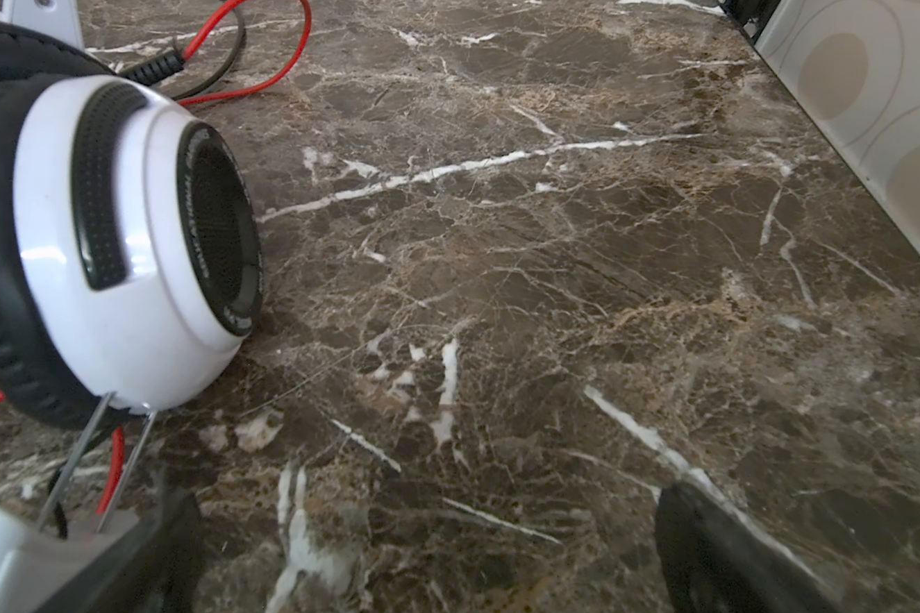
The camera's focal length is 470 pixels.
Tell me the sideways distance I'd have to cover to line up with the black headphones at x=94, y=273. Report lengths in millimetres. Left: 77 mm.
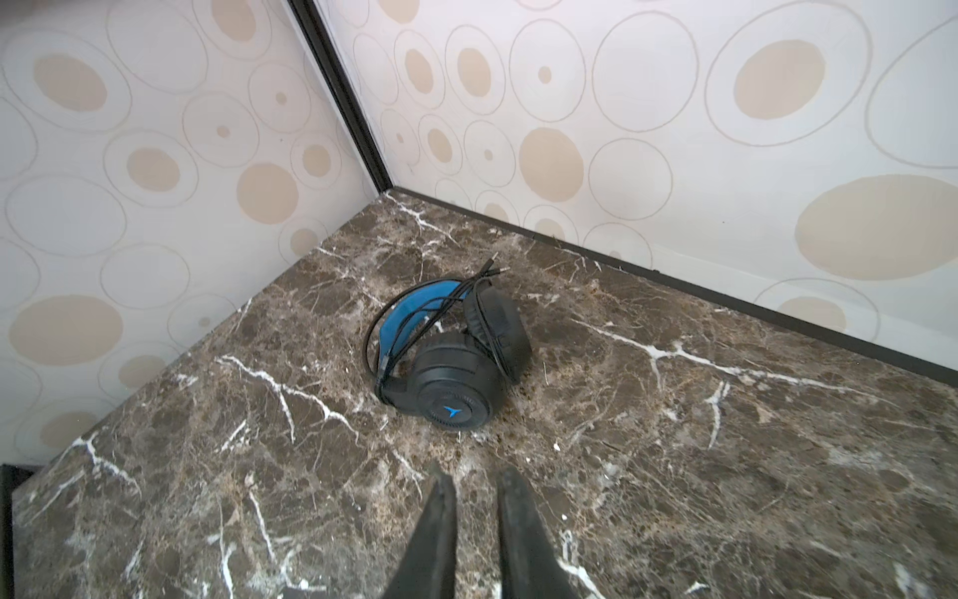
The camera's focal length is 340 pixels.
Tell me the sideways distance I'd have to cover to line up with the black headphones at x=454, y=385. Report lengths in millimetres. Left: 19 mm.
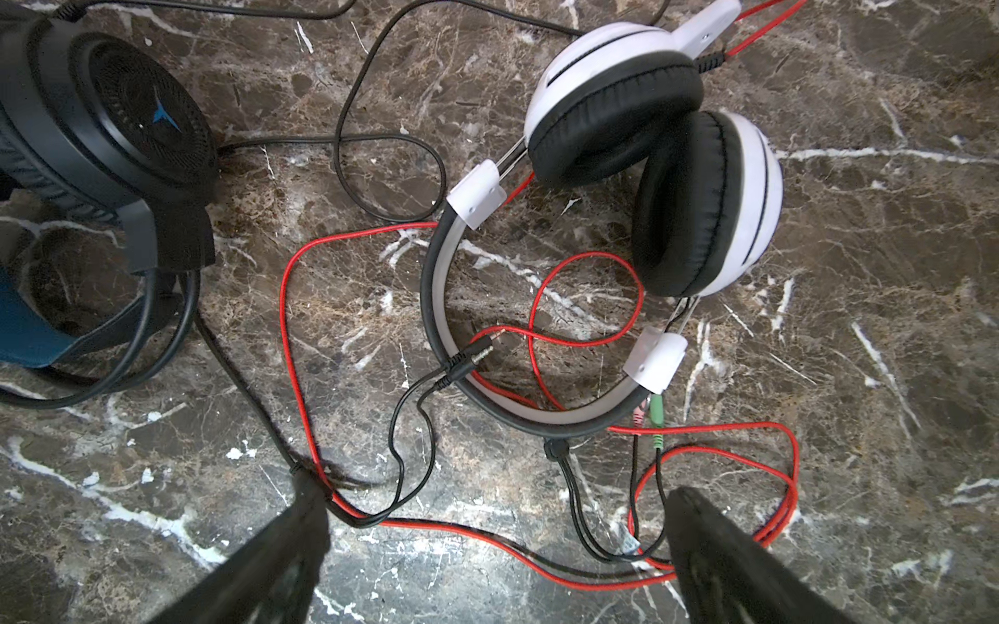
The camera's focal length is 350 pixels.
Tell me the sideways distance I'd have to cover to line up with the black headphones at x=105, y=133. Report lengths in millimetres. Left: 197 mm.
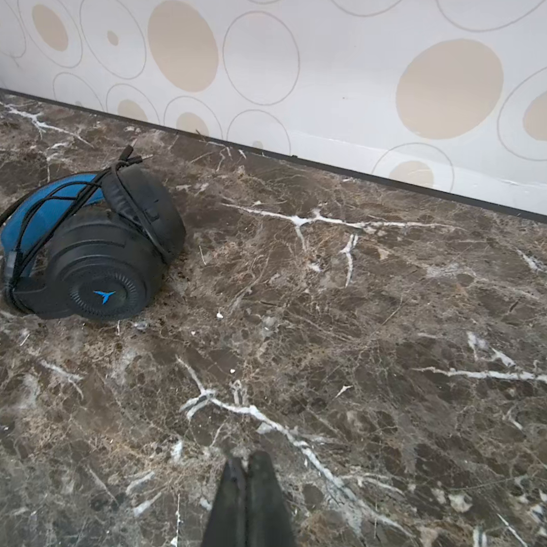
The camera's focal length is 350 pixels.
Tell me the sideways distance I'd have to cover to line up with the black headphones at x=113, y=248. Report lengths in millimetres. Left: 110 mm.
